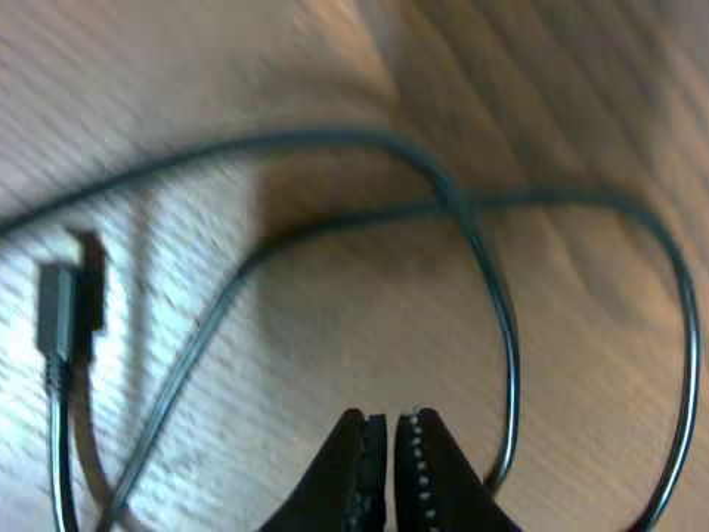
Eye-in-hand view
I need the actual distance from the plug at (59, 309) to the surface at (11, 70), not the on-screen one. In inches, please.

Just about 2.1 in.

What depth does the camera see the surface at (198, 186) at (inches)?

Roughly 4.6 in from the viewpoint.

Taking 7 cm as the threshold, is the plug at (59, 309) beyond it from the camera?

yep

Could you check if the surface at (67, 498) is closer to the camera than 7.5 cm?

nope

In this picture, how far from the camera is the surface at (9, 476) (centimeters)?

The depth is 12.4 cm.

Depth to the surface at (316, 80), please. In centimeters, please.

Estimated at 11.5 cm.

